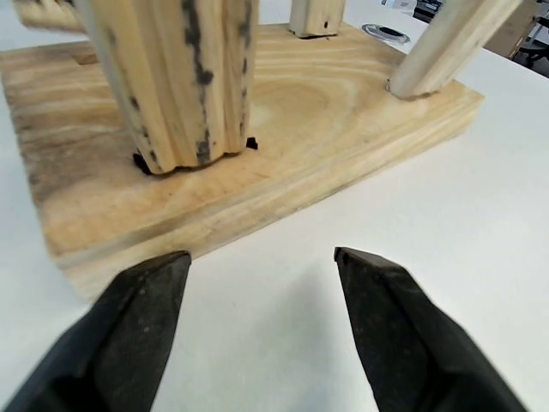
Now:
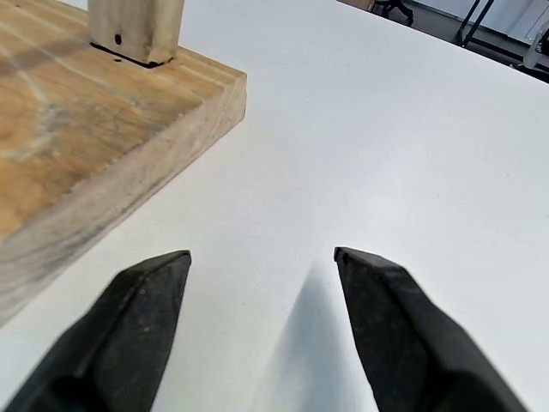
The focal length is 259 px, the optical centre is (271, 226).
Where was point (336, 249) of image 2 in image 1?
on the gripper
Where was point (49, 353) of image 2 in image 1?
on the gripper
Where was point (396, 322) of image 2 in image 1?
on the gripper
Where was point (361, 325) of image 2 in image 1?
on the gripper
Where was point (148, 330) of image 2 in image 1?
on the gripper
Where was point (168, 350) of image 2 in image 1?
on the gripper
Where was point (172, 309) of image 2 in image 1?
on the gripper
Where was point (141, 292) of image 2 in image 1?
on the gripper
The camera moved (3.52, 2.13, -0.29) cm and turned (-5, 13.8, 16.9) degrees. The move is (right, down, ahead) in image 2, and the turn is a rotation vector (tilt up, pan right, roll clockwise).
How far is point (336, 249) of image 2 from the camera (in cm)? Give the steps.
In image 1: it moves with the camera, so can't triangulate
Depth ≈ 9.6 cm
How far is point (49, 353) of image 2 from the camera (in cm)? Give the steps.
In image 1: it moves with the camera, so can't triangulate
Depth ≈ 5.5 cm
